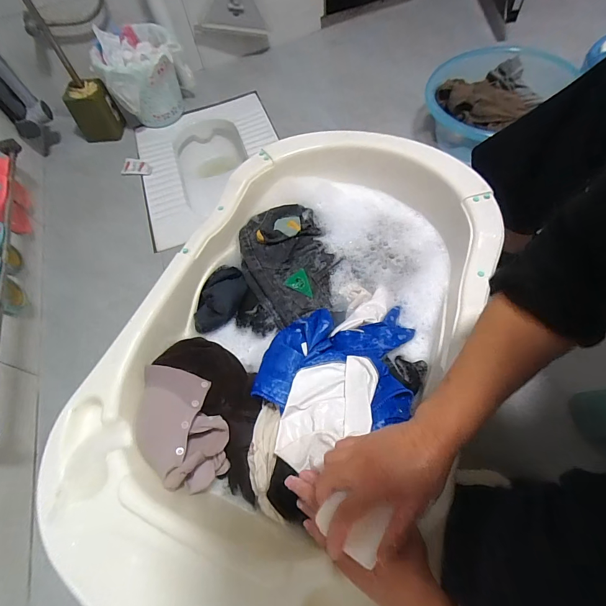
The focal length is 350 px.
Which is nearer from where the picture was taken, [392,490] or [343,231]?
[392,490]

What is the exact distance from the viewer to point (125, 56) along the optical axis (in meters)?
1.067

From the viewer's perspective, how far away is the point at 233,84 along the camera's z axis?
1.310 m

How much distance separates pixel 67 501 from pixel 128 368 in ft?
0.597

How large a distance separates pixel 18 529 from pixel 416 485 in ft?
2.161

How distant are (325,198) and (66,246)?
27.97 inches

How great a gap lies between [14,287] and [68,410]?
0.409m

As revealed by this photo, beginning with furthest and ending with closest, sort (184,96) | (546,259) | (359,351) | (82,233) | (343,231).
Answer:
(184,96) > (82,233) > (343,231) > (359,351) > (546,259)

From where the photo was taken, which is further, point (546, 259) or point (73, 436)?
point (73, 436)

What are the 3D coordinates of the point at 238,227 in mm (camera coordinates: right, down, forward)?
(-135, -157, 719)

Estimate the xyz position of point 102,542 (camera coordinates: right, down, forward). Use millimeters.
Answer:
(-236, 281, 406)

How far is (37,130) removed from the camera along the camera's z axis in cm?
105.4

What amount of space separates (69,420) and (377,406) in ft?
1.416

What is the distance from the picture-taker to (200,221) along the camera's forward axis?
0.980 metres

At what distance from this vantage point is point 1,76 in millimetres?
950

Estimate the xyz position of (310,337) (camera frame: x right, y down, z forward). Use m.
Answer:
(0.012, 0.058, 0.577)

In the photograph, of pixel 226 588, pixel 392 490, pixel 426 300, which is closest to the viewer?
pixel 392 490

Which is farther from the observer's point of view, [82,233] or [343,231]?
[82,233]

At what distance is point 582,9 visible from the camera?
3.532 feet

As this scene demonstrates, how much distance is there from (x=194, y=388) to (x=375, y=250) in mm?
430

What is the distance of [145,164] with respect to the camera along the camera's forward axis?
109.5 cm

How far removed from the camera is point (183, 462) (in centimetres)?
46.0

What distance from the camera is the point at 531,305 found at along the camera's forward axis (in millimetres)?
311
